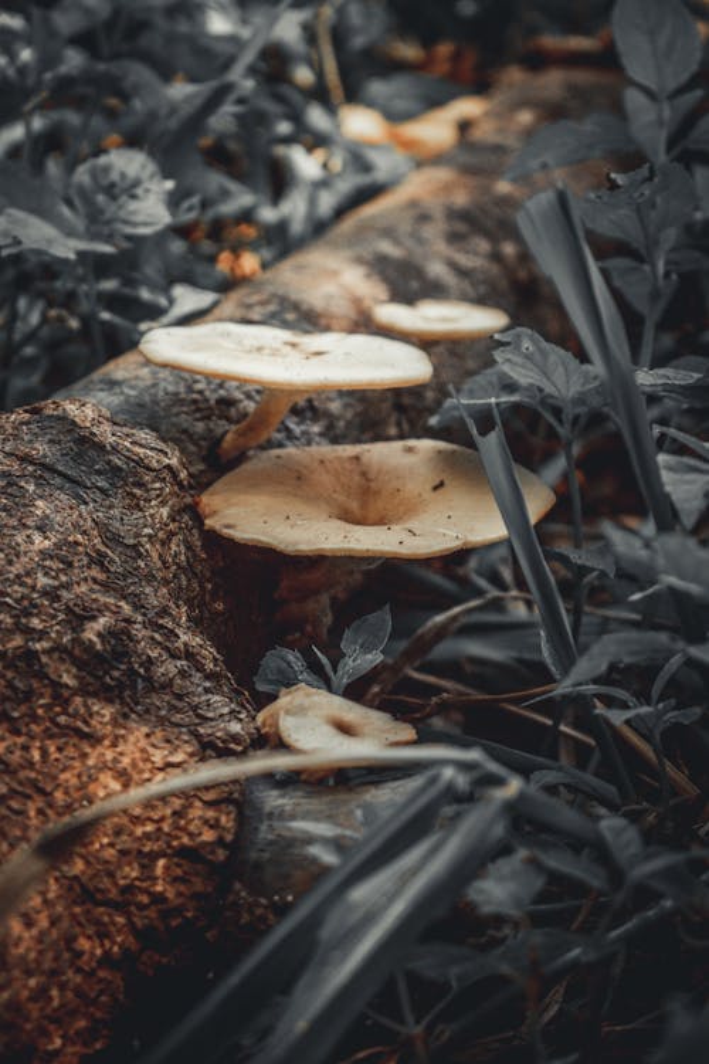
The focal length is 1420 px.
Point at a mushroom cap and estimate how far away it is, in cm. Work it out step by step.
Pixel: (363, 500)
Endpoints: (199, 502), (553, 497)
Apparent span = √((553 - 199)² + (502 - 497)²) = 354 px
True span ≈ 7.8 cm
Depth = focal length × true span / apparent span = 1420 × 7.8 / 354 = 31.3 cm
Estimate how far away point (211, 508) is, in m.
0.304
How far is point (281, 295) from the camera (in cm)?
37.8
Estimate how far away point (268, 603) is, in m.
0.323
